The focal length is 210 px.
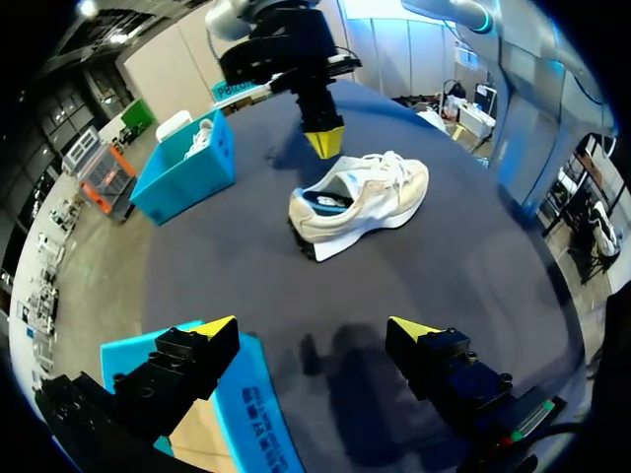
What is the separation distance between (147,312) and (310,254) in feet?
1.428

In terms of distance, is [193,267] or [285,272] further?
[193,267]

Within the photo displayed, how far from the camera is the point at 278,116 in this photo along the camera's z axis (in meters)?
0.722

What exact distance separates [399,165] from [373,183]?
9.5 cm

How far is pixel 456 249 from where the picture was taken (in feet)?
1.010

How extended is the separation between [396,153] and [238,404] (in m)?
0.581

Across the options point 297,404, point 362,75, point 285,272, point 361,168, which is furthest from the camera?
point 362,75

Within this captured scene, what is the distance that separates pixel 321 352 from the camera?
0.909 ft

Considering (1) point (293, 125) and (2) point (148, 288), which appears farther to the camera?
(1) point (293, 125)

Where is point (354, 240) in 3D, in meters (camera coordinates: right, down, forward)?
(0.070, -0.001, 0.350)

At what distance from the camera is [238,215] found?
1.513ft

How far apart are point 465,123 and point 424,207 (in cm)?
236.3

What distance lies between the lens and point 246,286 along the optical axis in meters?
0.360

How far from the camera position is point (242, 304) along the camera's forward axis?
344 millimetres

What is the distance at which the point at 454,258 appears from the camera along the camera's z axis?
30.2 cm

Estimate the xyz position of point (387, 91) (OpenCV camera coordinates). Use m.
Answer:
(0.900, -1.821, 1.921)

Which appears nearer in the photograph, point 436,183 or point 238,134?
point 436,183

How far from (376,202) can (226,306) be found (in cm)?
31.3

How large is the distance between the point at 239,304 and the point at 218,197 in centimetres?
31.5

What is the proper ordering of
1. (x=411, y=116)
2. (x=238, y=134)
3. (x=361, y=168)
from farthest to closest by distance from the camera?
(x=238, y=134) > (x=411, y=116) > (x=361, y=168)

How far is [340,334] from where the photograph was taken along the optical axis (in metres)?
0.286

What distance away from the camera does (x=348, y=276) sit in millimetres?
332

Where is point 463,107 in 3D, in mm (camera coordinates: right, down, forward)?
(1704, -1516, 1524)
